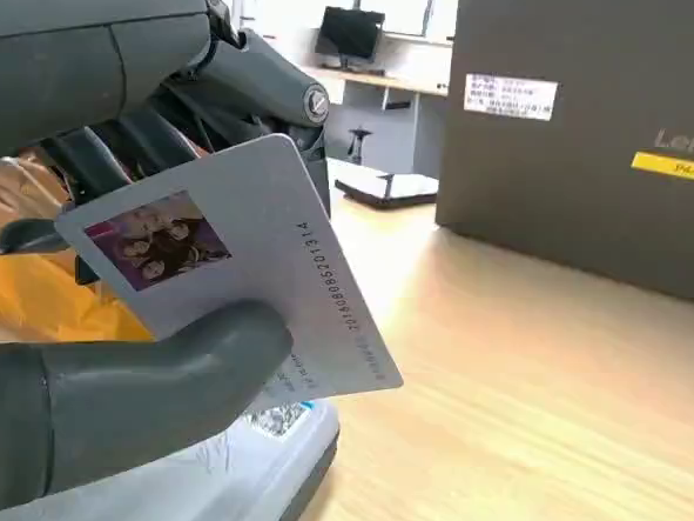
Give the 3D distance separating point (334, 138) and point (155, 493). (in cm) 244 cm
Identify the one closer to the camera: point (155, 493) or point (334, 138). point (155, 493)
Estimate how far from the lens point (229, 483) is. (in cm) 15 cm
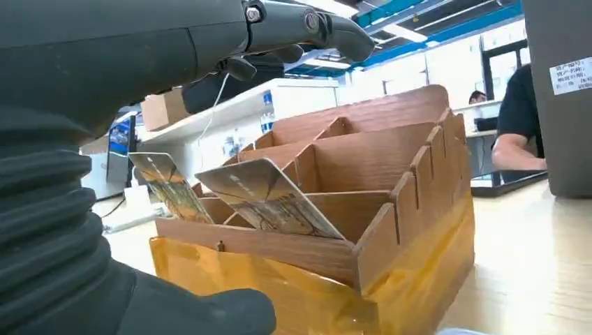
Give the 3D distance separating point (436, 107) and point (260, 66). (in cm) 59 cm
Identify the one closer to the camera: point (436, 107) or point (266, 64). point (436, 107)
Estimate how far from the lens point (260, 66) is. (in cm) 75 cm
